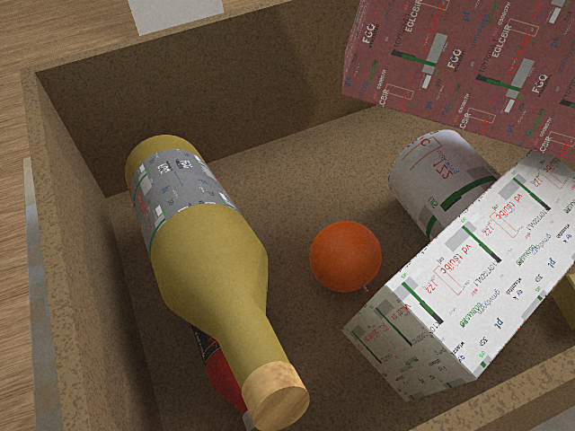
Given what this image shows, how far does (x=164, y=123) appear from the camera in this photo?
49.5 centimetres

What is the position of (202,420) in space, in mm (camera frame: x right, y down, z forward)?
(-68, 165, 378)

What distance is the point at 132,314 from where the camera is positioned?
42.9 centimetres

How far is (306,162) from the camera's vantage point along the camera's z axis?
1.804ft

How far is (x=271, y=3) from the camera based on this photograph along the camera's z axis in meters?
0.45

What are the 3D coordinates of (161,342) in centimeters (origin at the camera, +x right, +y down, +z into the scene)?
(-11.3, 11.4, 42.2)

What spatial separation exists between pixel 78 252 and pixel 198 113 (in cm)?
23.2

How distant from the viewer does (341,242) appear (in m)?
0.40

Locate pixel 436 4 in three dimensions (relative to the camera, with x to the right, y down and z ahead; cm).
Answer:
(8.0, -11.4, 25.5)

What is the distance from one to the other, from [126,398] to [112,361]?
0.081ft

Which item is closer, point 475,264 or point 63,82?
point 475,264

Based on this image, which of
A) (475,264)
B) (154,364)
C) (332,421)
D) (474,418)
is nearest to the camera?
(474,418)

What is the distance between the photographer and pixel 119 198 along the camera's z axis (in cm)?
53.3

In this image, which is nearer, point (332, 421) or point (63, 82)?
point (332, 421)

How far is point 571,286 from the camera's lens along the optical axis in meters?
0.40

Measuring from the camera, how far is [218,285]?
27.9 centimetres

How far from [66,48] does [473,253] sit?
237.0 centimetres

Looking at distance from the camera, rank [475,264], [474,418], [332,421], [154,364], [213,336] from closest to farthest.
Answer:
[474,418], [475,264], [213,336], [332,421], [154,364]

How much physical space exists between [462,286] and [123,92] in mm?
356

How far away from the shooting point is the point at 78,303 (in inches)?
10.82

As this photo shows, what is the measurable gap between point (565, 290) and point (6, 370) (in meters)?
1.32

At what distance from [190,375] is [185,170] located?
175mm
